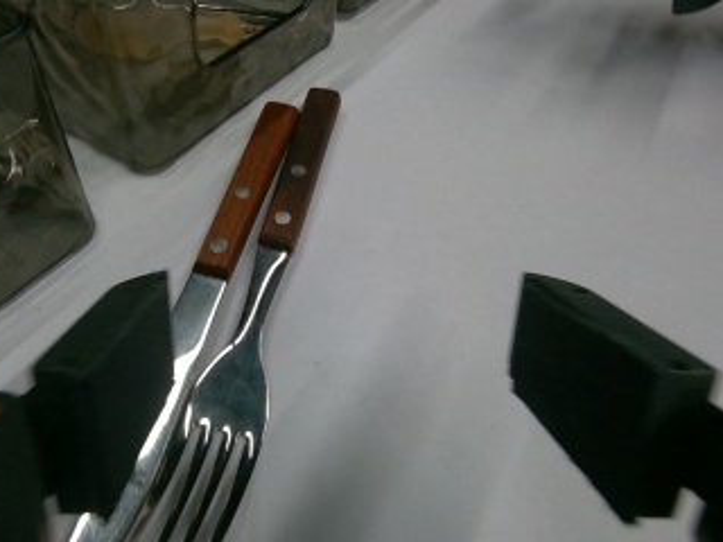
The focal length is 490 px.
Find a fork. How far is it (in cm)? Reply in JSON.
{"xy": [229, 405], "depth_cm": 14.4}
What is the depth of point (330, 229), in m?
0.190
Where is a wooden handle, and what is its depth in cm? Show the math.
Location: (251, 181)
Edges: (231, 183), (265, 198)
Span in pixels = √((265 - 231)² + (198 - 183)²) = 37 px
Real span ≈ 1.4 cm
Distance from the camera = focal length × real span / span in pixels = 490 × 1.4 / 37 = 18.5 cm
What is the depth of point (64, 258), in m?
0.172
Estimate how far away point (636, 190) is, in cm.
21.6
